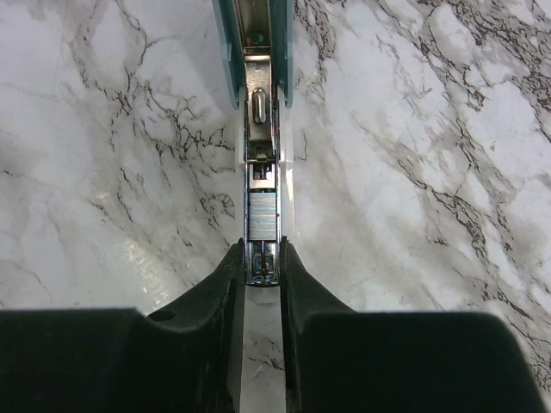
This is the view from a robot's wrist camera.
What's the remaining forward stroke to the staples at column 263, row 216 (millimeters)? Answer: Approximately 17 millimeters.
